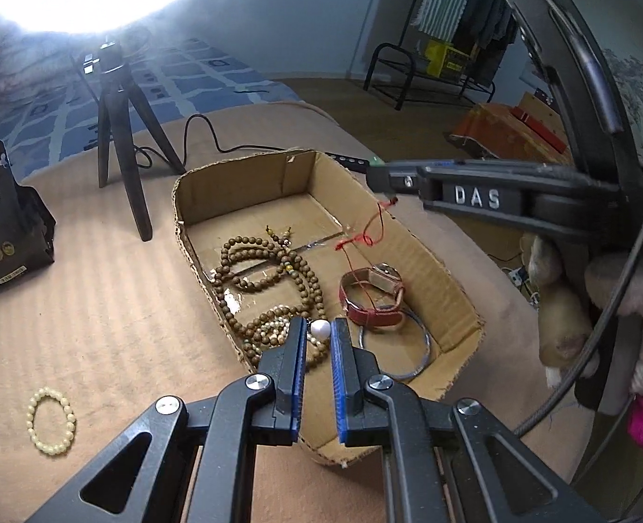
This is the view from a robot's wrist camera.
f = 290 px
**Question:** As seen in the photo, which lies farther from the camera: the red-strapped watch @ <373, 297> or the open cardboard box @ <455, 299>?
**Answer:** The red-strapped watch lies farther out.

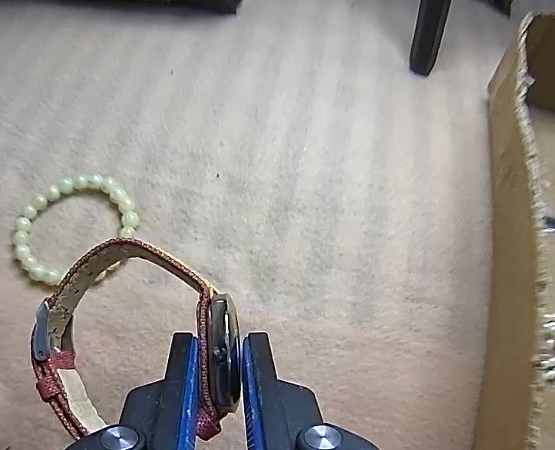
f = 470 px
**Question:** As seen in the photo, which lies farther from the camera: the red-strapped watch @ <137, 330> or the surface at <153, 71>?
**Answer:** The surface at <153, 71> lies farther out.

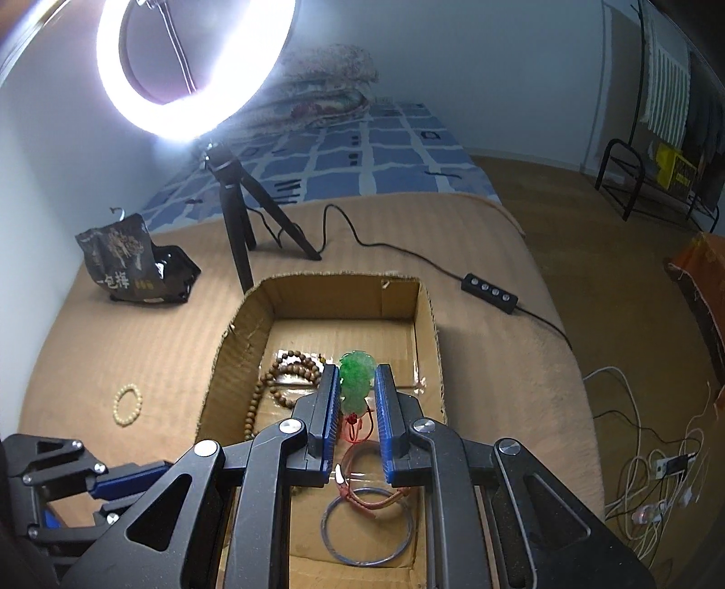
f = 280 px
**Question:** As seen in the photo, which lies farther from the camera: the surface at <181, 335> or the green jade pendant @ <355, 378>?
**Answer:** The surface at <181, 335> lies farther out.

